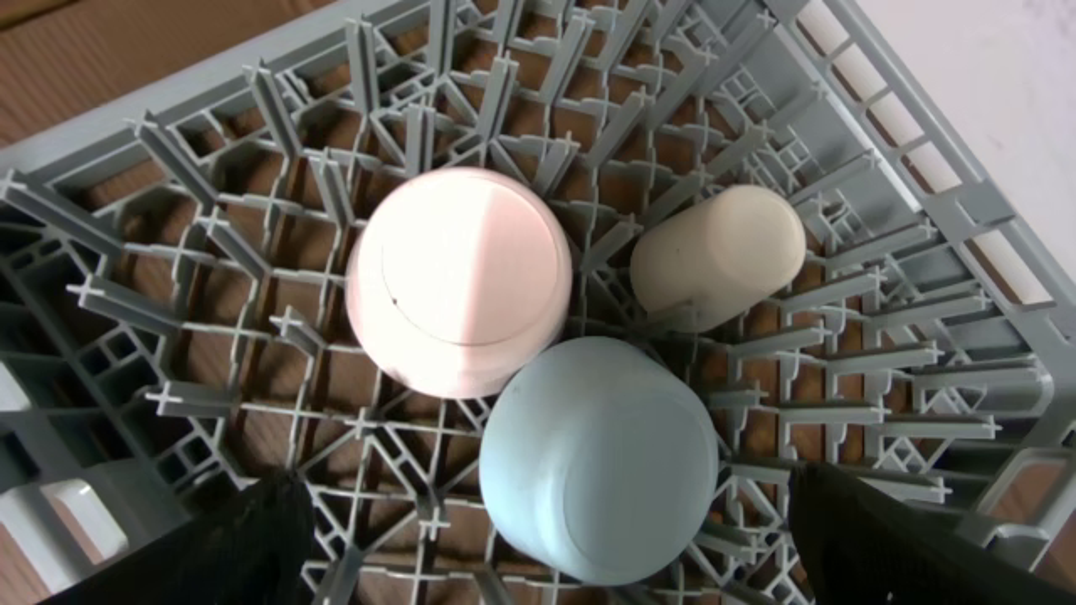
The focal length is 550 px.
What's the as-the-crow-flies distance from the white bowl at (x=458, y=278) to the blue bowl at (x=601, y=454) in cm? 10.0
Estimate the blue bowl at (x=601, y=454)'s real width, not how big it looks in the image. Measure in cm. 11.3
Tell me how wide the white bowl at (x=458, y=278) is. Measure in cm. 11.2
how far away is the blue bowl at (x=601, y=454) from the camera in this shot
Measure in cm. 23.5
